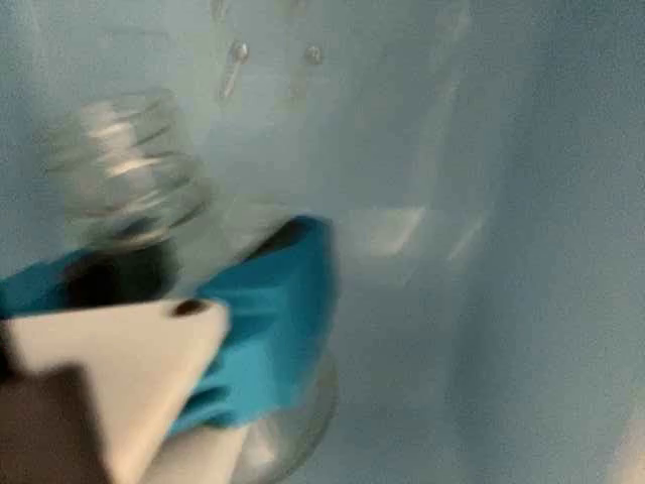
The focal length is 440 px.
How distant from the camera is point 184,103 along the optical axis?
185mm

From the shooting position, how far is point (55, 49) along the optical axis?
0.172 metres

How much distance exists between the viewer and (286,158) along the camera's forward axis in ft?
0.650

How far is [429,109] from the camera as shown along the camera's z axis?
18.4cm

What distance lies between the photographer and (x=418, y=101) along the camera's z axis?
0.184 meters

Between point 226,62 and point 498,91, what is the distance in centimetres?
10.6

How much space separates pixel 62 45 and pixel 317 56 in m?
0.099

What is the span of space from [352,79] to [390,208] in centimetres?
5.9

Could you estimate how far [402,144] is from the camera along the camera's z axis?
191 mm

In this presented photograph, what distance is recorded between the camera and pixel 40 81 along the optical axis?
180mm

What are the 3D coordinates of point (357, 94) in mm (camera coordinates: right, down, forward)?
(16, -62, 185)

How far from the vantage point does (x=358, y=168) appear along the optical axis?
198 millimetres

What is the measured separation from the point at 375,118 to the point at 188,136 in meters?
0.082

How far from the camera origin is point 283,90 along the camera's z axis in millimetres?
184

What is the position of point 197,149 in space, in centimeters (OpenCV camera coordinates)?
(-5.4, -4.1, 19.6)

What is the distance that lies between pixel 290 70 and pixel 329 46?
18 millimetres

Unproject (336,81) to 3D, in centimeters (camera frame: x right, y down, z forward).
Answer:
(0.7, -6.7, 18.2)
